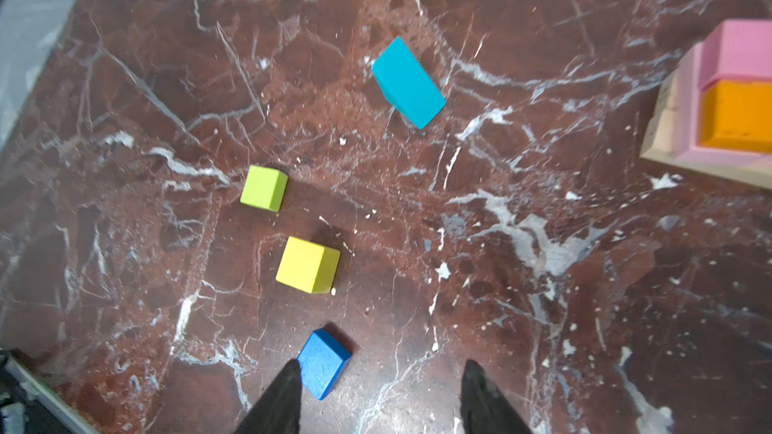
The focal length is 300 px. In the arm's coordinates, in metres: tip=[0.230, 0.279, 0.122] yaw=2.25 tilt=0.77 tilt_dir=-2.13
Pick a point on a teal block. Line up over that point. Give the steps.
Teal block: pixel (407, 81)
Going straight down, the gripper lands at: (427, 327)
Gap right in the picture ≈ -0.004 m
Gap up in the picture ≈ 0.162 m
Picture right, in the arm's axes = (cos(yaw), sin(yaw)) = (cos(2.25), sin(2.25)) = (-0.628, 0.778)
Picture up, in the arm's axes = (-sin(yaw), cos(yaw)) = (-0.778, -0.628)
Move = gap right × picture right + gap up × picture up = -0.004 × (-0.628, 0.778) + 0.162 × (-0.778, -0.628) = (-0.124, -0.105) m
Target = tip + move = (0.230, 0.279) + (-0.124, -0.105) = (0.106, 0.174) m
Distance to move = √((-0.124)² + (-0.105)²) = 0.162 m
Already lined up (within 0.02 m)? 0.162 ≥ 0.02, so no
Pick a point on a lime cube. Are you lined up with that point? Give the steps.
Lime cube: pixel (264, 188)
Going straight down, the gripper lands at: (427, 327)
Gap right in the picture ≈ -0.127 m
Gap up in the picture ≈ 0.099 m
Picture right, in the arm's axes = (cos(yaw), sin(yaw)) = (cos(2.25), sin(2.25)) = (-0.628, 0.778)
Picture up, in the arm's axes = (-sin(yaw), cos(yaw)) = (-0.778, -0.628)
Move = gap right × picture right + gap up × picture up = -0.127 × (-0.628, 0.778) + 0.099 × (-0.778, -0.628) = (0.003, -0.161) m
Target = tip + move = (0.230, 0.279) + (0.003, -0.161) = (0.233, 0.118) m
Distance to move = √(0.003² + (-0.161)²) = 0.161 m
Lined up (within 0.02 m)? 0.161 ≥ 0.02, so no
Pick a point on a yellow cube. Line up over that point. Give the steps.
Yellow cube: pixel (307, 265)
Going straight down, the gripper lands at: (427, 327)
Gap right in the picture ≈ -0.076 m
Gap up in the picture ≈ 0.040 m
Picture right, in the arm's axes = (cos(yaw), sin(yaw)) = (cos(2.25), sin(2.25)) = (-0.628, 0.778)
Picture up, in the arm's axes = (-sin(yaw), cos(yaw)) = (-0.778, -0.628)
Move = gap right × picture right + gap up × picture up = -0.076 × (-0.628, 0.778) + 0.040 × (-0.778, -0.628) = (0.017, -0.084) m
Target = tip + move = (0.230, 0.279) + (0.017, -0.084) = (0.247, 0.195) m
Distance to move = √(0.017² + (-0.084)²) = 0.086 m
Already lined up (within 0.02 m)? 0.086 ≥ 0.02, so no
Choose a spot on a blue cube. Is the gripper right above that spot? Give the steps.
Blue cube: pixel (323, 362)
Going straight down, the gripper lands at: (427, 327)
Gap right in the picture ≈ -0.068 m
Gap up in the picture ≈ -0.021 m
Picture right, in the arm's axes = (cos(yaw), sin(yaw)) = (cos(2.25), sin(2.25)) = (-0.628, 0.778)
Picture up, in the arm's axes = (-sin(yaw), cos(yaw)) = (-0.778, -0.628)
Move = gap right × picture right + gap up × picture up = -0.068 × (-0.628, 0.778) + (-0.021) × (-0.778, -0.628) = (0.059, -0.040) m
Target = tip + move = (0.230, 0.279) + (0.059, -0.040) = (0.289, 0.239) m
Distance to move = √(0.059² + (-0.040)²) = 0.071 m
Lined up (within 0.02 m)? 0.071 ≥ 0.02, so no
